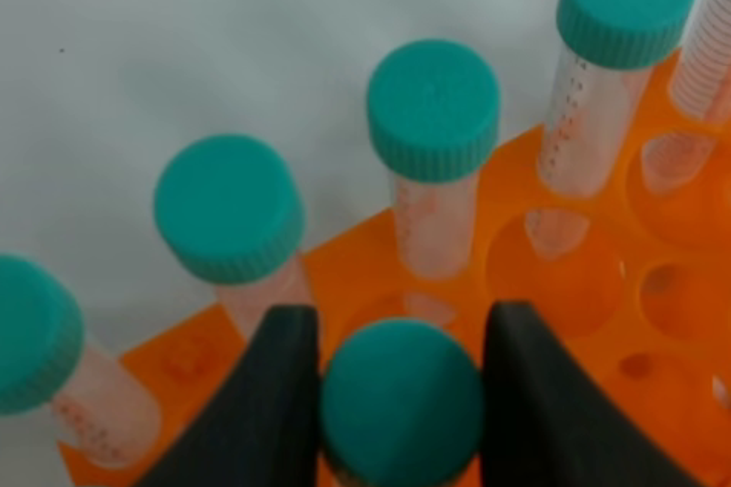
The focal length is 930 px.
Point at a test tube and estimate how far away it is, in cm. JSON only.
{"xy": [402, 408], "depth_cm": 10.6}
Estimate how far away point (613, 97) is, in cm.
16.8
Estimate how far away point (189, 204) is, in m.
0.14
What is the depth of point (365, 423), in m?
0.10
